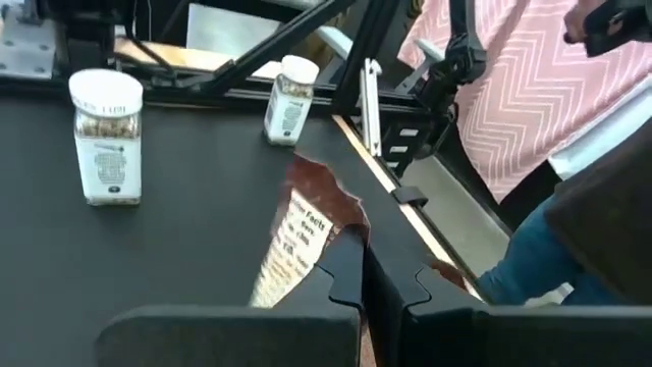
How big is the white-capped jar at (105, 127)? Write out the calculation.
True size ≈ 11.1 cm
Endpoints: (105, 69), (105, 204)
Size in pixels = 204 − 69 = 135 px
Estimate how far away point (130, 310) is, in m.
0.23
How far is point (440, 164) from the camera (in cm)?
241.9
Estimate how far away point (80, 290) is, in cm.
23.3
